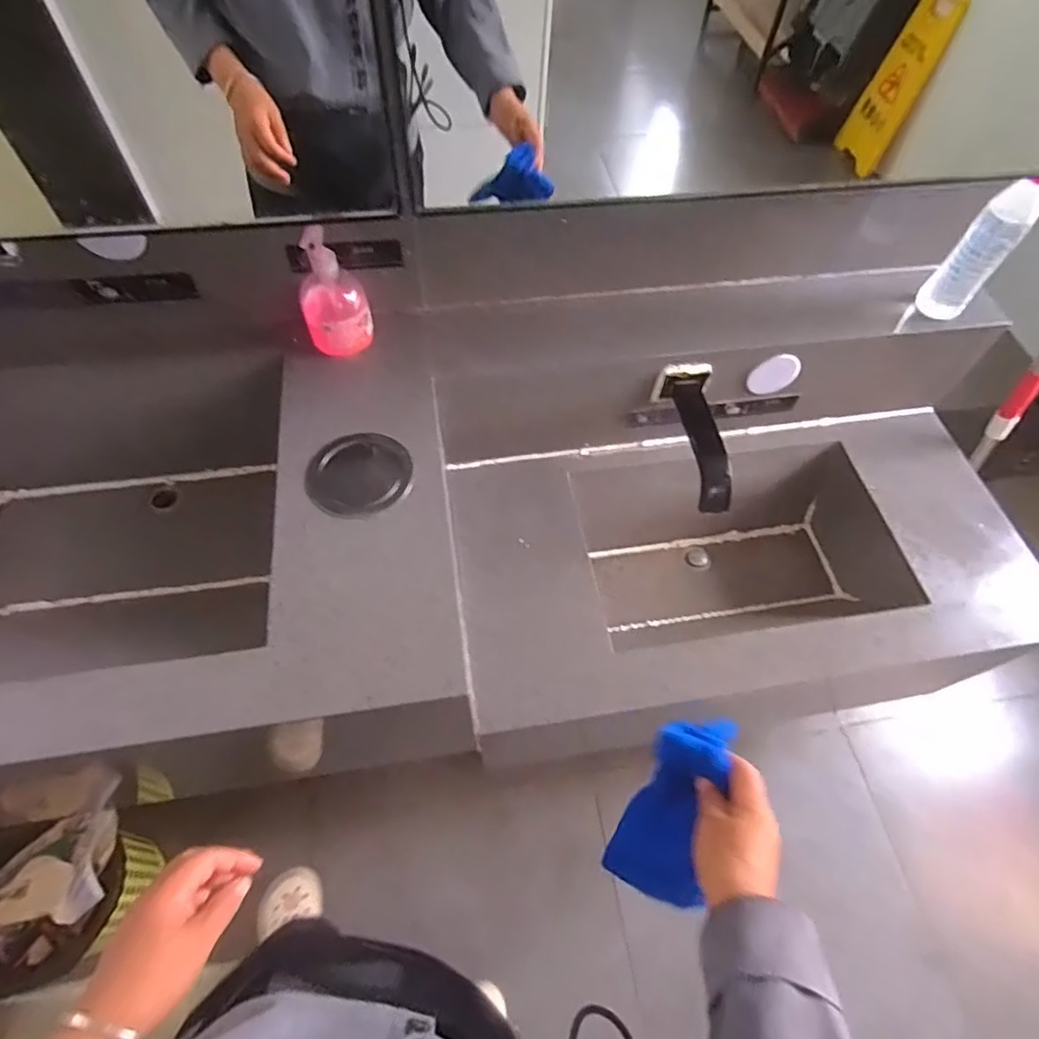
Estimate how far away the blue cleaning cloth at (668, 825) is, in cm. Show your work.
Opposite edges: (721, 718), (679, 908)
Real span: about 17.8 cm
Span in the image = sqrt((721 - 679)^2 + (908 - 718)^2) = 195 px
Focal length: about 590 px
Distance = focal length * real span / span in the image = 590 * 17.8 / 195 = 53.9 cm
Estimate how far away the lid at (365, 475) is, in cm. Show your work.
Opposite edges: (304, 475), (412, 475)
Real span: about 13.3 cm
Span in the image = 412 - 304 = 108 px
Distance = focal length * real span / span in the image = 590 * 13.3 / 108 = 72.7 cm
